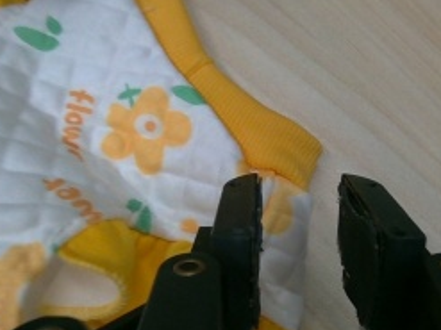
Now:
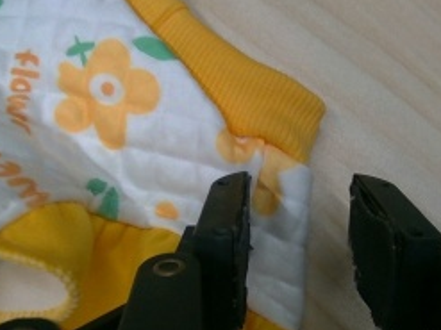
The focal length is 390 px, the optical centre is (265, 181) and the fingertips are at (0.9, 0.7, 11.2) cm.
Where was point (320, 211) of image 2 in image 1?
[317, 234]
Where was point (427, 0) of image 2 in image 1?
[406, 63]
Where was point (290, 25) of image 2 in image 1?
[294, 79]
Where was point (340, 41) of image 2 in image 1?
[334, 94]
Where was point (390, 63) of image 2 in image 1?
[374, 113]
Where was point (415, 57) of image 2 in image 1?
[395, 109]
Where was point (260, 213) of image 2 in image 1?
[271, 232]
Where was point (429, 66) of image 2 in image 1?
[406, 117]
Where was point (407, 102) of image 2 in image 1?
[388, 146]
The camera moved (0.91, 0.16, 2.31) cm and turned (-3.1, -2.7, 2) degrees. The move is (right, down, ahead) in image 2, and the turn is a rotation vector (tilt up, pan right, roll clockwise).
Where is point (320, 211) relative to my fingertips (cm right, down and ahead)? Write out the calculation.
Match in image 1: (317, 234)
Lens distortion: small
With the camera's turn undone = (317, 234) rotated by (3.1, 2.7, -2) degrees = (337, 211)
Shift in x = 337 − 320 = 17 px
Pixels from centre = 337 − 265 = 72 px
Depth = (focal length × move right − pixels from centre × move ahead) / shift = (390 × 0.91 − 72 × 2.31) / 17 = (354.9 − 166.32) / 17 = 188.58 / 17 = 11.1 cm
Right of the camera = (x − centre x) × depth / focal length = (320 − 265) × 11.1 / 390 = 1.6 cm
Down from the camera = (y − centre y) × depth / focal length = (211 − 181) × 11.1 / 390 = 0.9 cm
Offset = (right, down, depth) − fingertips = (1.6, 0.9, 11.1) − (0.9, 0.7, 11.2) = (0.7, 0.2, -0.1) cm
Between the fingers? yes
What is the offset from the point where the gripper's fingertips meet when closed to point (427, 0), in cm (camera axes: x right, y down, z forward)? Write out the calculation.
Match in image 1: (406, 63)
Lens distortion: small
With the camera's turn undone = (406, 63) rotated by (3.1, 2.7, -2) degrees = (425, 32)
Shift in y = 32 − 0 = 32 px
Pixels from centre = 32 − 181 = -149 px
Depth = (focal length × move down − pixels from centre × move ahead) / shift = (390 × 0.16 − (-149) × 2.31) / 32 = (62.4 − (-344.19)) / 32 = 406.59 / 32 = 12.7 cm
Right of the camera = (x − centre x) × depth / focal length = (427 − 265) × 12.7 / 390 = 5.3 cm
Down from the camera = (y − centre y) × depth / focal length = (0 − 181) × 12.7 / 390 = -5.9 cm
Offset = (right, down, depth) − fingertips = (5.3, -5.9, 12.7) − (0.9, 0.7, 11.2) = (4.4, -6.6, 1.5) cm
Between the fingers? no
